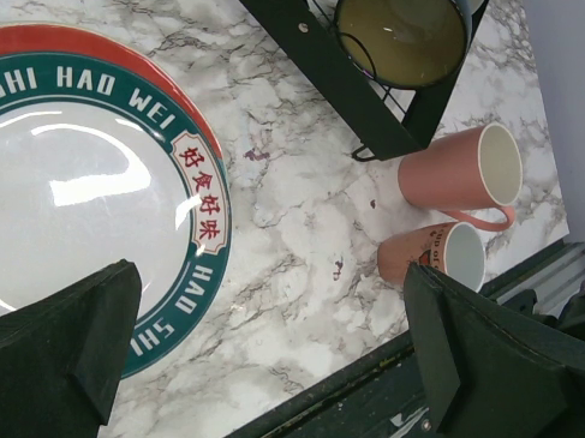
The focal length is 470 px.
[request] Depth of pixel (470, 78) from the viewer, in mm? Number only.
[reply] 629
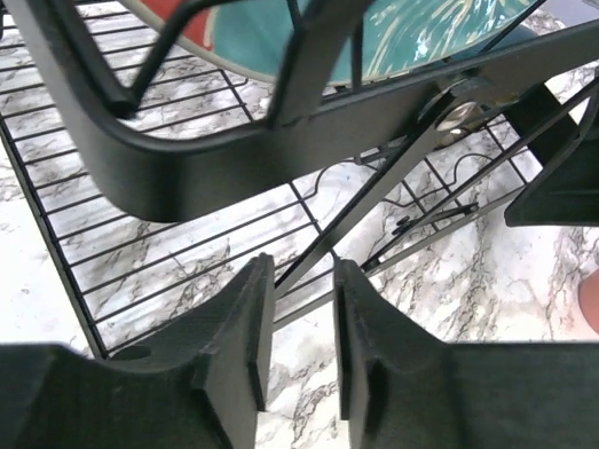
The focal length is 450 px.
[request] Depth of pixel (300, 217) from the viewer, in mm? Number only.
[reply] 342
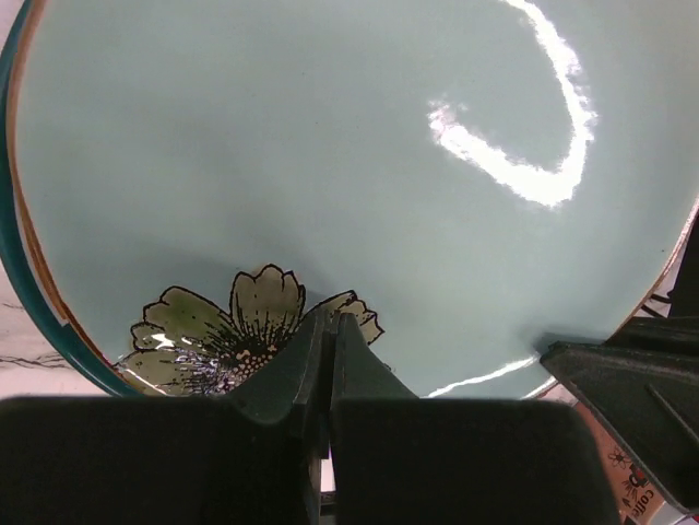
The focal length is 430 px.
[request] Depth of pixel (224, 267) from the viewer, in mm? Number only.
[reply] 143
